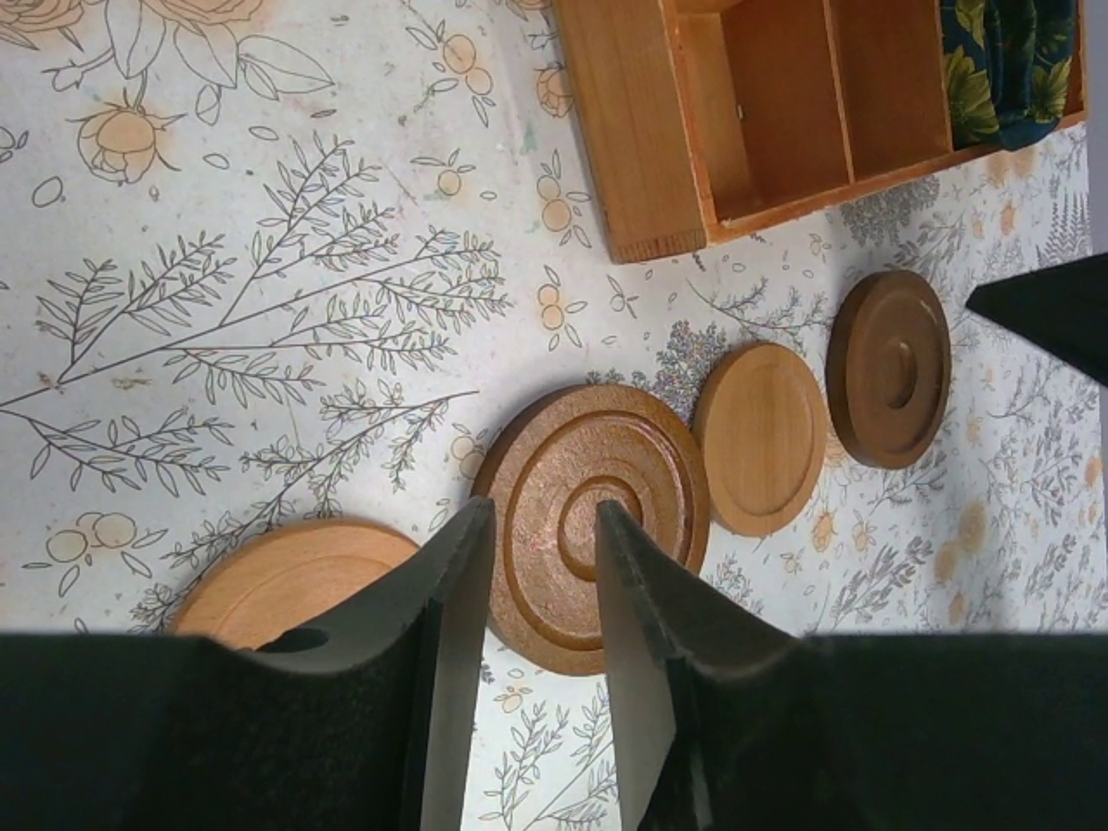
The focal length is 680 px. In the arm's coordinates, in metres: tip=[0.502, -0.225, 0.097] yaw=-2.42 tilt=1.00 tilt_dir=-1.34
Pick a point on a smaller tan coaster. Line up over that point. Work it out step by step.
Smaller tan coaster: pixel (759, 425)
Going straight down, the gripper lands at: (395, 474)
Error right in the picture ≈ 0.170 m
Error up in the picture ≈ 0.013 m
Picture right, in the arm's axes = (cos(yaw), sin(yaw)) = (cos(-2.42), sin(-2.42)) = (-0.751, -0.661)
Picture up, in the arm's axes = (-sin(yaw), cos(yaw)) = (0.661, -0.751)
Move = error right * picture right + error up * picture up = 0.170 * (-0.751, -0.661) + 0.013 * (0.661, -0.751) = (-0.119, -0.122) m
New position = tip + move = (0.502, -0.225) + (-0.119, -0.122) = (0.383, -0.347) m
Distance to move = sqrt((-0.119)^2 + (-0.122)^2) = 0.170 m
Lined up before the move (within 0.02 m)? 0.170 >= 0.02, so no
